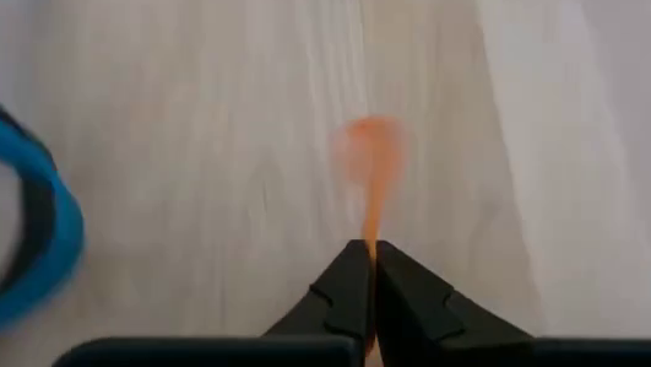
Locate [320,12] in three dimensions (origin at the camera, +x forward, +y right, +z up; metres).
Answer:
(0.147, -0.002, 0.063)

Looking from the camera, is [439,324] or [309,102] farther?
[309,102]

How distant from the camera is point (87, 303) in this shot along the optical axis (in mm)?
106

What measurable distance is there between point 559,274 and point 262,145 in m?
0.102

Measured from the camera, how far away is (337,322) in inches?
2.43

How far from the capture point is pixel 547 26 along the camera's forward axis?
0.514ft

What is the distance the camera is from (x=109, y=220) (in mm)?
114

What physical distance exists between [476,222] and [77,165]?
124 millimetres

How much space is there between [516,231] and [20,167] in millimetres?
151

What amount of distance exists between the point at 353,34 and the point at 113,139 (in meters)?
0.089

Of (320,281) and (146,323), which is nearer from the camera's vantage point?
(320,281)

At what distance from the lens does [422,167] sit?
0.130 meters

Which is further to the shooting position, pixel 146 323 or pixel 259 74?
pixel 259 74

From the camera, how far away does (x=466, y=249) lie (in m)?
0.122

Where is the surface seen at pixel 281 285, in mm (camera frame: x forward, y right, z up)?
(113, -13, -29)

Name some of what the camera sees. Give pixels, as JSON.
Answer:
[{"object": "thin orange band", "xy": [370, 166]}]

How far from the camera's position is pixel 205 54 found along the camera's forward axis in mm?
136

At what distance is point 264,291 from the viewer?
11.2 cm
